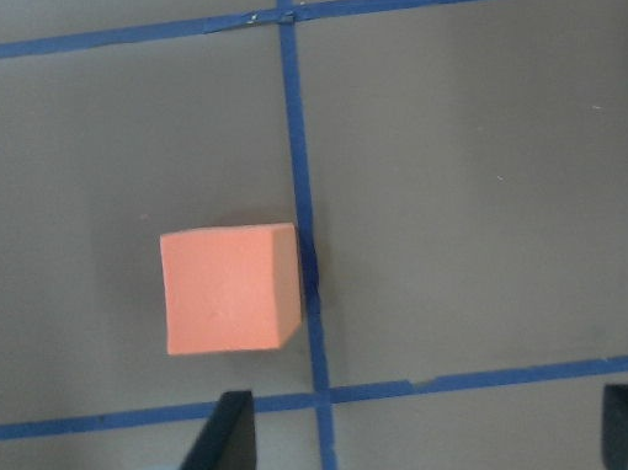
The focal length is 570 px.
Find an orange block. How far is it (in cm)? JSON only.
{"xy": [229, 277], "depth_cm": 28.9}
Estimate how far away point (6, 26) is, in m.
0.349
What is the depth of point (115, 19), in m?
0.349
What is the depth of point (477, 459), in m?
0.350
